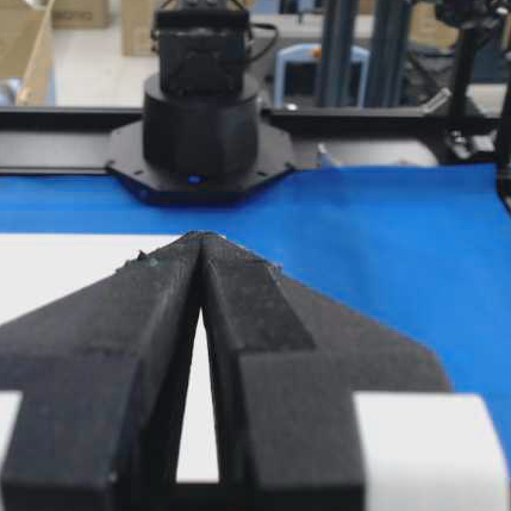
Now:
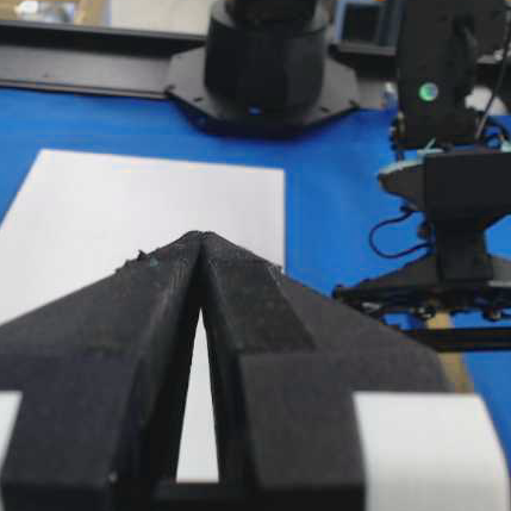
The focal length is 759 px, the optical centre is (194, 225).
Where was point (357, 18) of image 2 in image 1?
[297, 75]
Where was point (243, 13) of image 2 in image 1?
[172, 89]
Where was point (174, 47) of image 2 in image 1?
[113, 121]
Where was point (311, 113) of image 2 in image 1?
[249, 178]
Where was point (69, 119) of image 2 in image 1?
[12, 201]
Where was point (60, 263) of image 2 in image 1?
hidden
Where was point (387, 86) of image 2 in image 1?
[320, 146]
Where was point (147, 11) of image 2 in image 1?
[92, 81]
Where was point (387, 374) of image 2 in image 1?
on the gripper
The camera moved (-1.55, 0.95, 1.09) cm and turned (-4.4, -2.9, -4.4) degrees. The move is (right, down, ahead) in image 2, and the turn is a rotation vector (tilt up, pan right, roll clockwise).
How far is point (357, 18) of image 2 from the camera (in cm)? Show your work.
In image 1: (297, 75)
Lens distortion: small
With the camera's turn undone = (297, 75) rotated by (4.4, 2.9, 4.4) degrees = (352, 22)
Shift in x = 352 - 357 = -5 px, too small to triangulate
Depth by eye ≈ 266.8 cm
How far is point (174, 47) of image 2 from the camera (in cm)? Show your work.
In image 1: (113, 121)
Lens distortion: small
With the camera's turn undone = (113, 121) rotated by (4.4, 2.9, 4.4) degrees = (161, 57)
Shift in x = 161 - 174 = -13 px
Pixels from centre = 161 - 194 = -33 px
Depth = (focal length * move right - pixels from centre * move ahead) / shift = (759 * (-1.55) - (-33) * 1.09) / (-13) = (-1176.45 - (-35.97)) / (-13) = -1140.48 / (-13) = 87.7 cm
